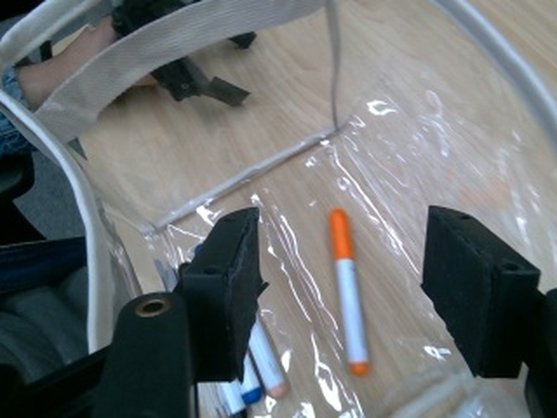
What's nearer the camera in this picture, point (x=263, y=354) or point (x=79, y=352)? Should be point (x=263, y=354).
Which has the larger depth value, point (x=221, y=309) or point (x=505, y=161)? Point (x=505, y=161) is further.
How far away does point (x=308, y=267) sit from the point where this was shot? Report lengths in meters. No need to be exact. The depth is 0.32 m.
